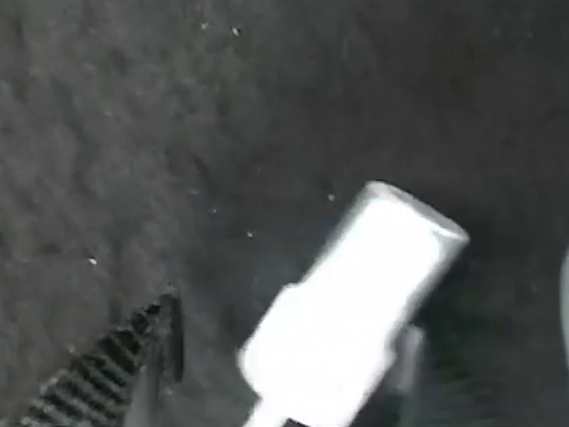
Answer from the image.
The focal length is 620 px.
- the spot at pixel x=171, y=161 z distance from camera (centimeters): 12.5
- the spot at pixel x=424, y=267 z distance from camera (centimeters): 11.4
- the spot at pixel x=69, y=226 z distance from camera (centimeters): 13.4
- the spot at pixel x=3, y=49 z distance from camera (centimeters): 12.5
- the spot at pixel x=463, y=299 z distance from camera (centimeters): 12.2
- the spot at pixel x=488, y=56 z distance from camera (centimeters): 11.0
